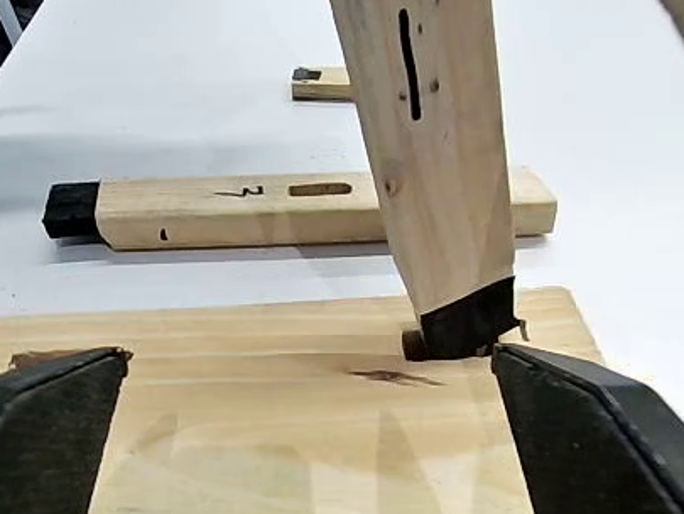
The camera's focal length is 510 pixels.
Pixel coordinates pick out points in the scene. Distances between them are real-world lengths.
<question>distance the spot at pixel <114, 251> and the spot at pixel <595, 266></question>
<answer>231 millimetres.</answer>
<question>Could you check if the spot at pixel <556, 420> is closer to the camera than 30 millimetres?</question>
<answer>No.</answer>
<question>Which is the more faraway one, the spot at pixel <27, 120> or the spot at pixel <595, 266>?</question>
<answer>The spot at pixel <27, 120>.</answer>
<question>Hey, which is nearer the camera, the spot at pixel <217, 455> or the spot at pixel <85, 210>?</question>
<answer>The spot at pixel <217, 455>.</answer>
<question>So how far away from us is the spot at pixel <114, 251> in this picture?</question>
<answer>247 millimetres.</answer>
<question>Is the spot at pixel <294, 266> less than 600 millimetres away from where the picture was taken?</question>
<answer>Yes.</answer>
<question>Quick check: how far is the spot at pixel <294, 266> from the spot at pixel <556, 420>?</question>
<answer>177 millimetres.</answer>
